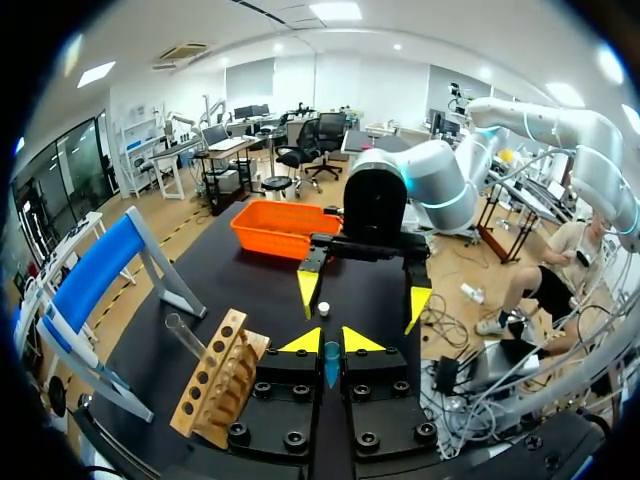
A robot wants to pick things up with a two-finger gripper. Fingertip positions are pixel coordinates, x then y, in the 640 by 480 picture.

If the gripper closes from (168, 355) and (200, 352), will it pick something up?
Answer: No

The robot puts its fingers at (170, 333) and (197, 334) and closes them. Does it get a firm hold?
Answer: Yes

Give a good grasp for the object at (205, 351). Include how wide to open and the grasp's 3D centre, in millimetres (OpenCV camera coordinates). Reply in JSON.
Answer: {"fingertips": [[173, 344], [194, 322]], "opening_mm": 42, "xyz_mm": [-175, 98, 194]}

